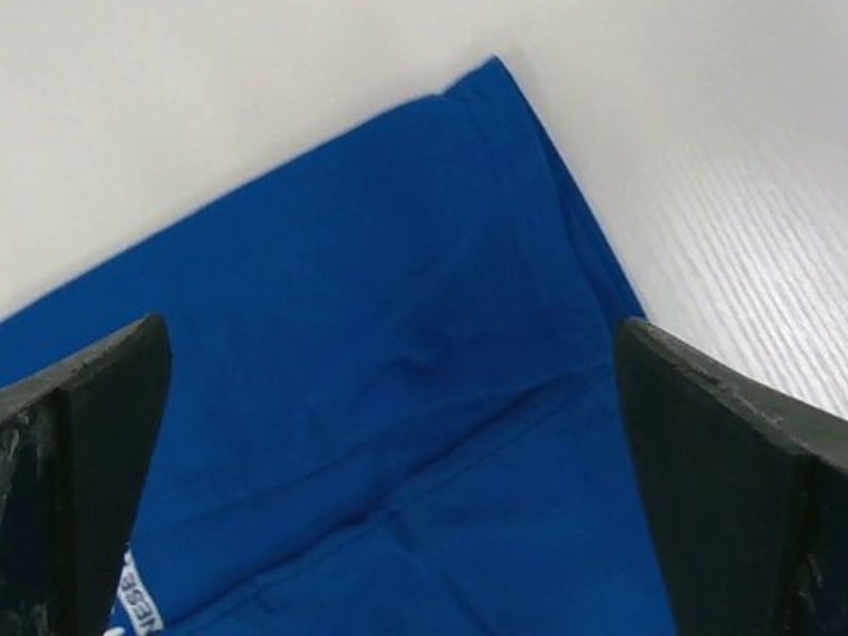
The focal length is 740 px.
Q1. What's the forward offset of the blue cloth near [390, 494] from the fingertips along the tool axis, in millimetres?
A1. About 23 mm

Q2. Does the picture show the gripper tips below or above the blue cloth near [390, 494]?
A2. Above

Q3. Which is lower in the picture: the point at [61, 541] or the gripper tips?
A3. The point at [61, 541]

